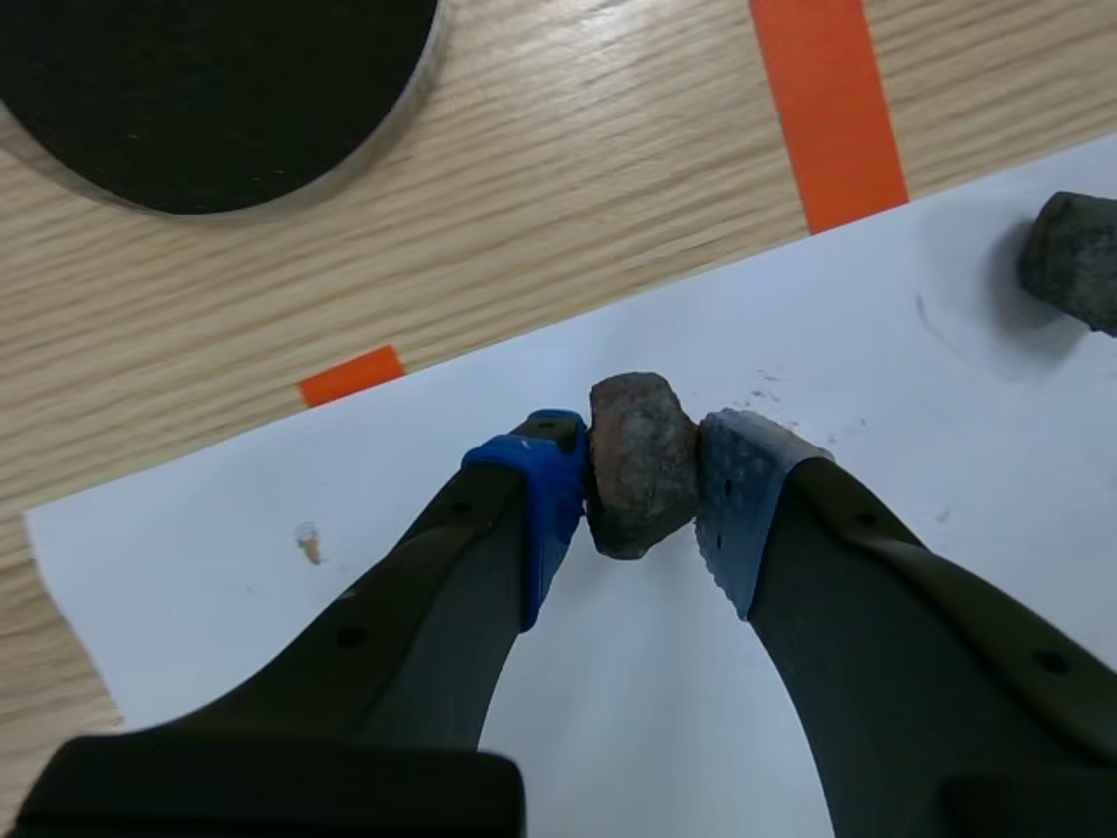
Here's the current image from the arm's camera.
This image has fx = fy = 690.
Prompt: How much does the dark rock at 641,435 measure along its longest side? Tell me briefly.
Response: Best guess, 36 mm.

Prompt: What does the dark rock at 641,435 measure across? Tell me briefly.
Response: Approximately 20 mm.

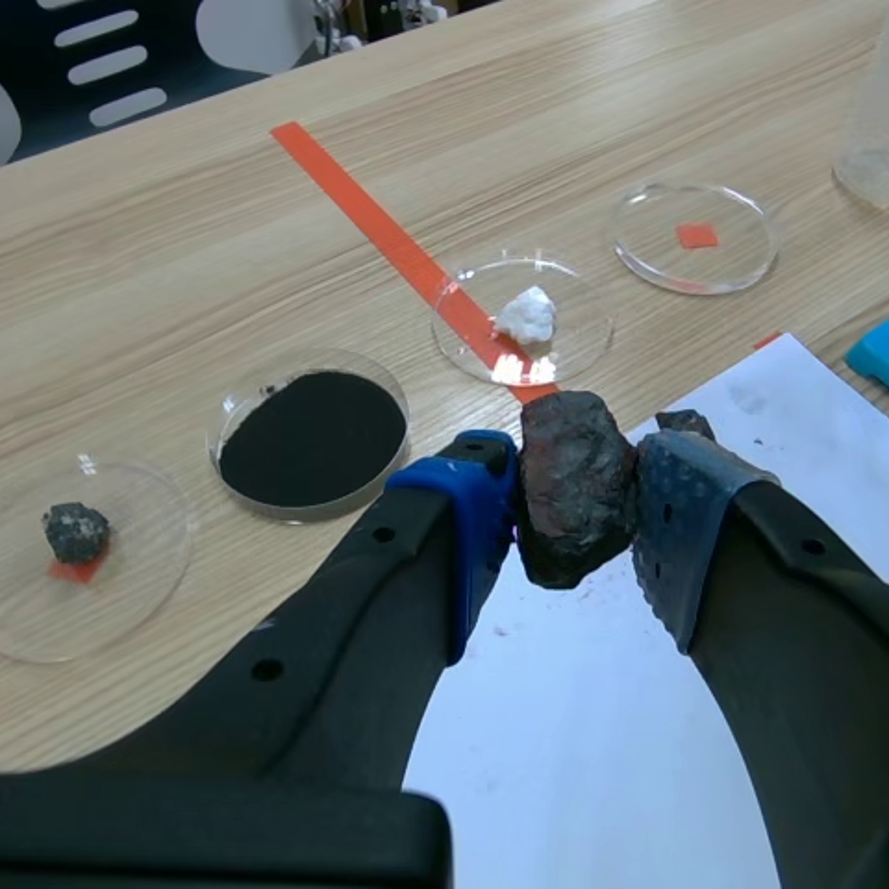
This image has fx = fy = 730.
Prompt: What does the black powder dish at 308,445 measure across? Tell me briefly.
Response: Approximately 85 mm.

